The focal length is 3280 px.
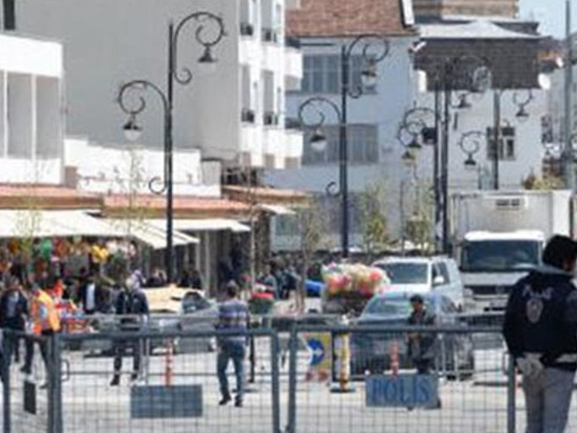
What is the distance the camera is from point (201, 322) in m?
40.6

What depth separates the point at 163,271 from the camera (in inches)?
2904

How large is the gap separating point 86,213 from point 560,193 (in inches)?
400

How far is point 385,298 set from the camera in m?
49.7

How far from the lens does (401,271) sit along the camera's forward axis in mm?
62680

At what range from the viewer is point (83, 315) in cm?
4747

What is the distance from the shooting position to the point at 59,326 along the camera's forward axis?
40253 mm

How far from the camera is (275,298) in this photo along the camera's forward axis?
6581cm

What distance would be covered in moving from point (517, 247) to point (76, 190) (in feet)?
37.1

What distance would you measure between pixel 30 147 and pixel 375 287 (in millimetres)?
14348

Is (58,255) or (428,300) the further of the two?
(58,255)

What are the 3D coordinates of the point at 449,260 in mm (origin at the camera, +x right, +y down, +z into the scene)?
(3220, 879, 65303)

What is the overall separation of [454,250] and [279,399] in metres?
52.0

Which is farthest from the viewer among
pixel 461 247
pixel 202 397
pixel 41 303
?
pixel 461 247

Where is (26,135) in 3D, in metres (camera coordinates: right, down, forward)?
(-5.71, -1.76, 71.39)

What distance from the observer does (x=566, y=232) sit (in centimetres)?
7005

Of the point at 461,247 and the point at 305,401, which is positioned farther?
the point at 461,247

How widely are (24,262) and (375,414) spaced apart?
3989cm

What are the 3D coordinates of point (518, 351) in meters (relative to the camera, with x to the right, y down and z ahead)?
(1.43, 0.84, 20.35)

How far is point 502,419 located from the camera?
22150mm

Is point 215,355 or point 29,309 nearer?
point 215,355

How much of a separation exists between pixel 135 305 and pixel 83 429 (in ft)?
90.3

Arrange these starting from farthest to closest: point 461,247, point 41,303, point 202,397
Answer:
point 461,247 → point 41,303 → point 202,397
